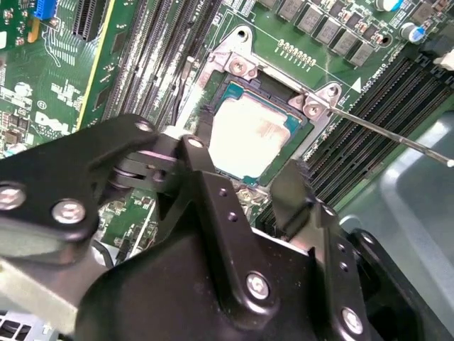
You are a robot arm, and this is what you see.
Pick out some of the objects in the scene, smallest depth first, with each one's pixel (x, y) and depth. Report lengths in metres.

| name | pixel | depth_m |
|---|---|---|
| silver cylindrical capacitor | [411, 32] | 0.125 |
| green motherboard | [253, 63] | 0.140 |

